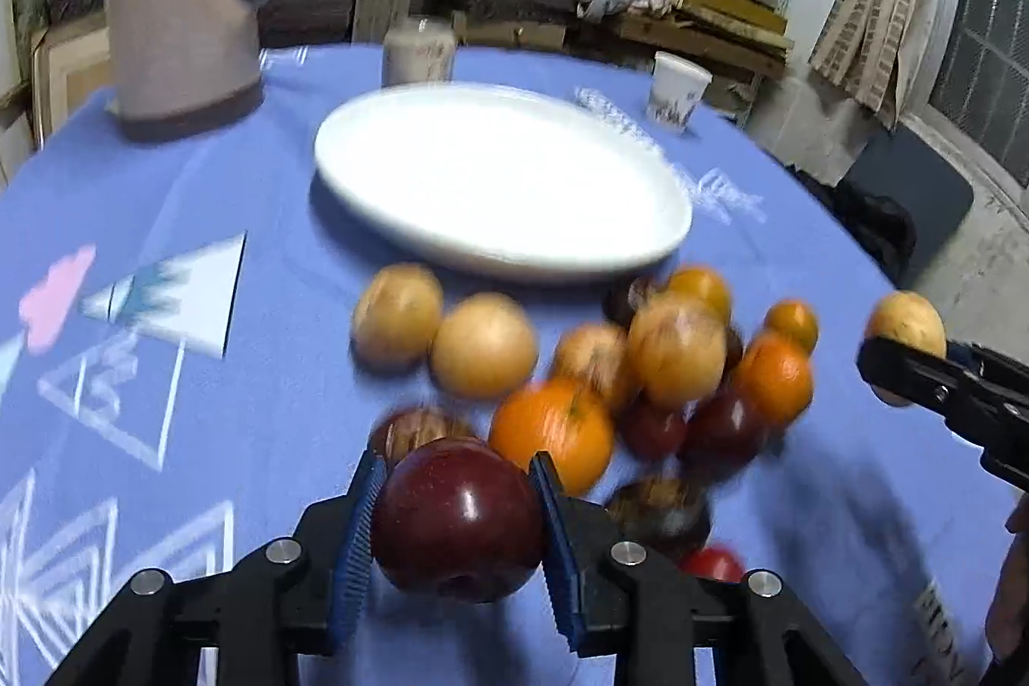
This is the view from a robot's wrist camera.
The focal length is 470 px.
Q1. the tan round fruit at 483,351, width
In centimetres, please.
A1. 4

Q2. Now find how far the tan round fruit at 483,351 is from the paper cup at 677,86. In centimetres, please.
A2. 46

